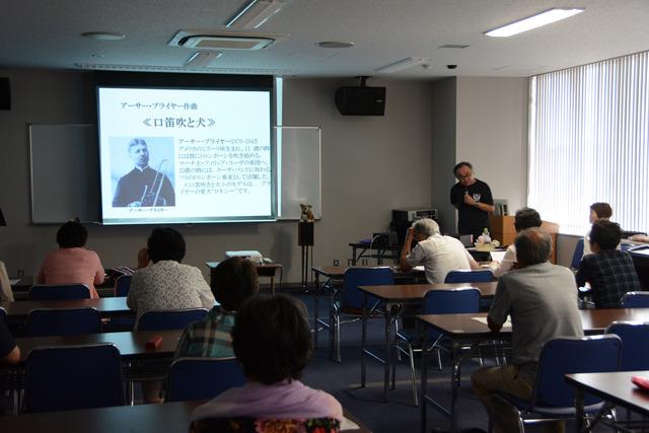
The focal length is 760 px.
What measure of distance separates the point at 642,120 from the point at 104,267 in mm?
6847

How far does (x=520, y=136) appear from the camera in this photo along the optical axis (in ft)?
35.1

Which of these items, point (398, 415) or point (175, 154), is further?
point (175, 154)

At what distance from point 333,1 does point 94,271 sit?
2741 mm

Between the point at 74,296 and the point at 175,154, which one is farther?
the point at 175,154

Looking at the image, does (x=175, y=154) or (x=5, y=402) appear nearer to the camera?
(x=5, y=402)

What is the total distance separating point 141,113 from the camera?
965 centimetres

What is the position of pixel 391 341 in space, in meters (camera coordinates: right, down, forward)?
(0.61, 1.13, 6.87)

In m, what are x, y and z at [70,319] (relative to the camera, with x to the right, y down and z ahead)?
(-1.42, 0.58, 4.24)

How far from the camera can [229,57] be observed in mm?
8578

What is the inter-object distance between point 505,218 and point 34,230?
6086 millimetres

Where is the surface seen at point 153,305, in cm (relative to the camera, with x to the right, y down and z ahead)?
(-97, 51, 432)

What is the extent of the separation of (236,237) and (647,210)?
520 cm

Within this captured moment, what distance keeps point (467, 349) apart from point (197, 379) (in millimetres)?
2423

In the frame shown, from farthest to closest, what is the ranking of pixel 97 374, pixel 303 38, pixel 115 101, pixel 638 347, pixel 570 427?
pixel 115 101 > pixel 303 38 > pixel 570 427 > pixel 638 347 > pixel 97 374

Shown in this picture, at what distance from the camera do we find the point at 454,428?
4.25 m

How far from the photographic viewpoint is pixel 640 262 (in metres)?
7.16

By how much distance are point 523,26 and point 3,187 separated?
260 inches

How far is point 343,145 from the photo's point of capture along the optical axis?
426 inches

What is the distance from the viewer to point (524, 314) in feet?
12.5

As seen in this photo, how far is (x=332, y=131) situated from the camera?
1073 cm

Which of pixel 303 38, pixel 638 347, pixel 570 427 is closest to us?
pixel 638 347

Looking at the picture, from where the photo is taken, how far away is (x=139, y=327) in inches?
160
